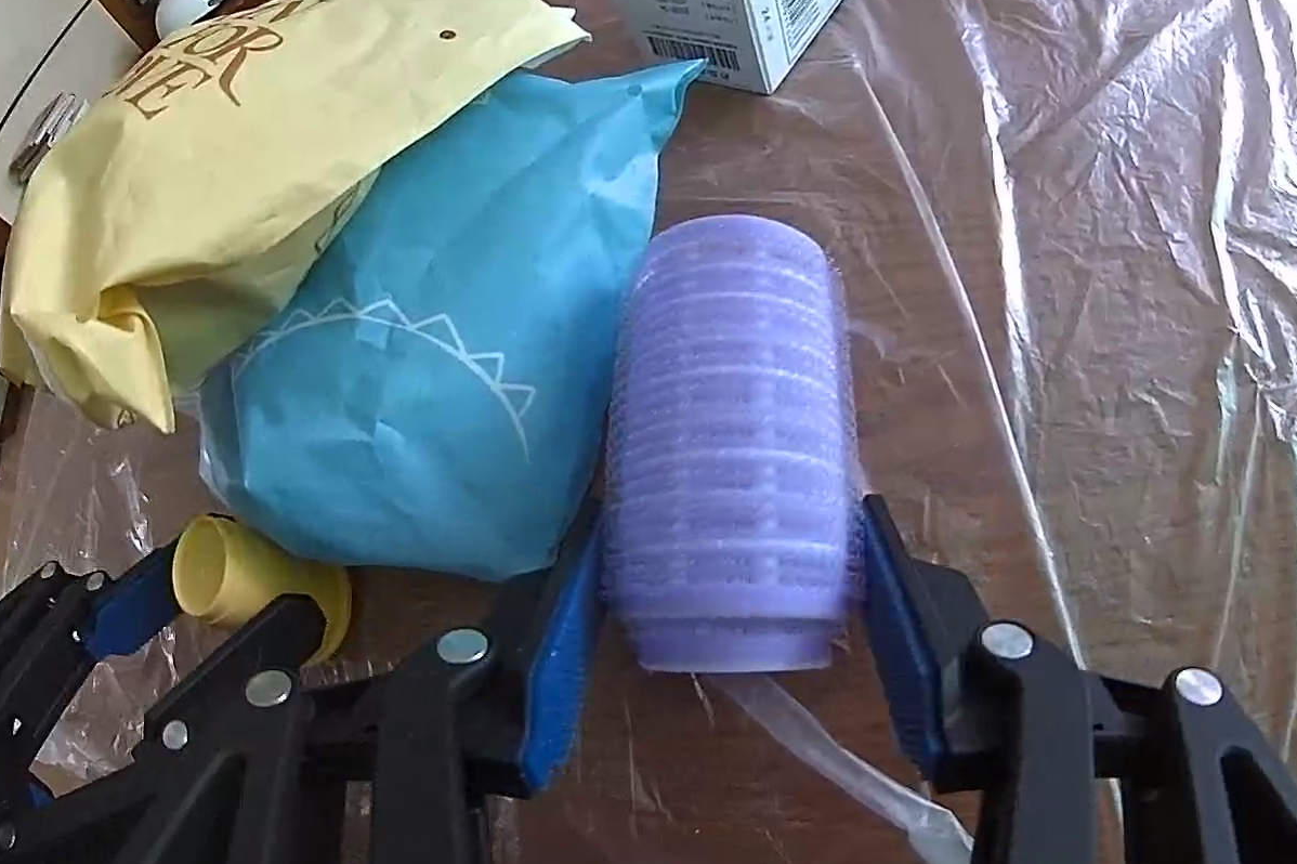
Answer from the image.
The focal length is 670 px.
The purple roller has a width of 3.9 centimeters.
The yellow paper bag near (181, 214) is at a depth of 6.6 centimeters.
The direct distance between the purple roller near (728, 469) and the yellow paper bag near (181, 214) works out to 8.7 centimeters.
